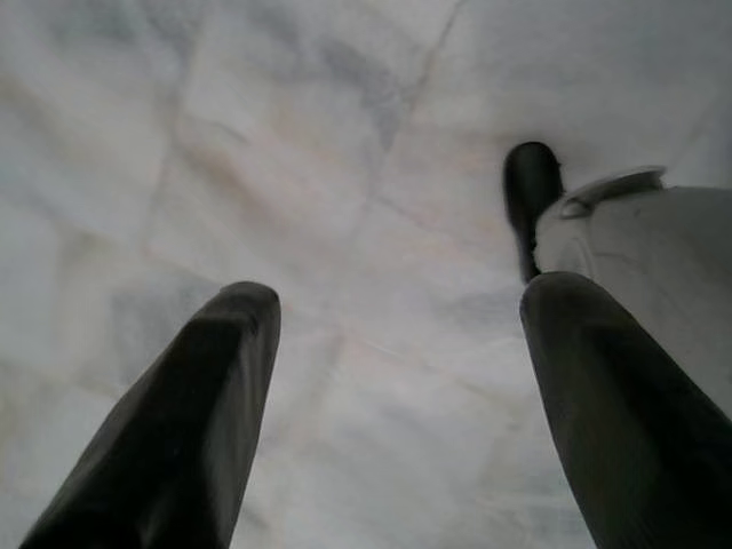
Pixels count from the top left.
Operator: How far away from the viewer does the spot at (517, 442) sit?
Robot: 65.4 cm.
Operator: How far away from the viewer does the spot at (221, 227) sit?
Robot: 62.4 cm.
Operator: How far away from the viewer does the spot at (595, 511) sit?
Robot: 7.3 cm.
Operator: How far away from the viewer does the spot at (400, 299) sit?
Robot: 62.1 cm.
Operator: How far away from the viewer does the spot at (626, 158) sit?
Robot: 55.1 cm.
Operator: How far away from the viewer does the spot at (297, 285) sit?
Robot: 63.1 cm.
